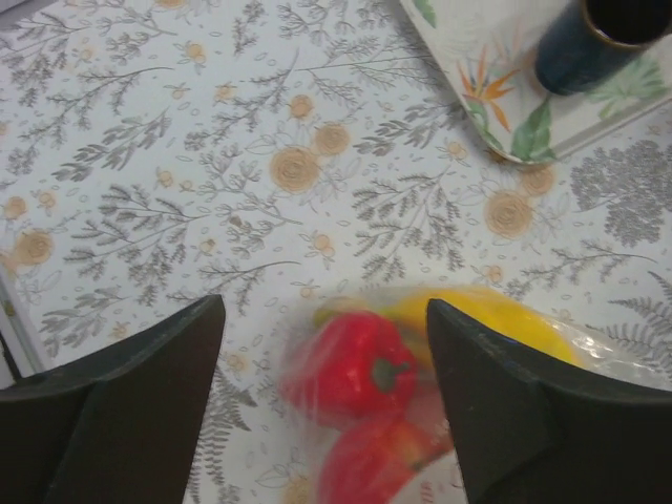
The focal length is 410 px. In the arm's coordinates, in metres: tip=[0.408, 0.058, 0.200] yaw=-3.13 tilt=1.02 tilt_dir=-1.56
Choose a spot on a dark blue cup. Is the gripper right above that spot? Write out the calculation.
Dark blue cup: pixel (595, 37)
Spot straight below the gripper: (324, 311)
Offset right in the picture ≈ 0.181 m
Offset up in the picture ≈ 0.184 m
Picture right, in the arm's axes = (cos(yaw), sin(yaw)) = (cos(-3.13), sin(-3.13)) = (-1.000, -0.012)
Picture up, in the arm's axes = (-sin(yaw), cos(yaw)) = (0.012, -1.000)
Move = offset right × picture right + offset up × picture up = 0.181 × (-1.000, -0.012) + 0.184 × (0.012, -1.000) = (-0.179, -0.186) m
Goal = tip + move = (0.408, 0.058) + (-0.179, -0.186) = (0.229, -0.128) m
Length of the move = √((-0.179)² + (-0.186)²) = 0.258 m
Lined up (within 0.02 m)? 0.258 ≥ 0.02, so no
